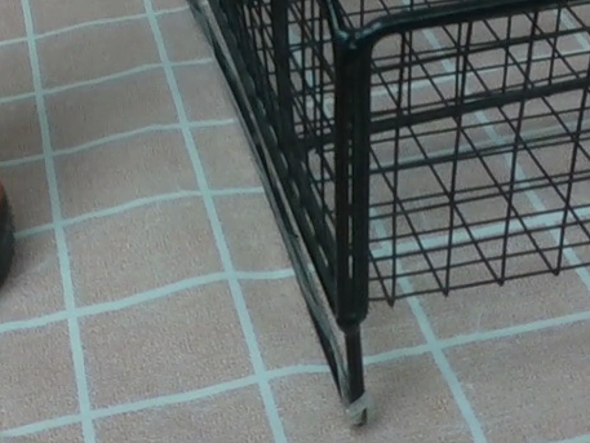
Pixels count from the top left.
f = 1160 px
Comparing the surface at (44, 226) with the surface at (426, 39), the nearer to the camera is the surface at (44, 226).
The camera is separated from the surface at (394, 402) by 31.3 cm.
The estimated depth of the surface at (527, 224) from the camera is 36.5 cm.
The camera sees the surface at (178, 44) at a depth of 45.2 cm.
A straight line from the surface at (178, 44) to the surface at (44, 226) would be 11.2 cm long.
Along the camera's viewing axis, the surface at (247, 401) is 31.5 cm out.
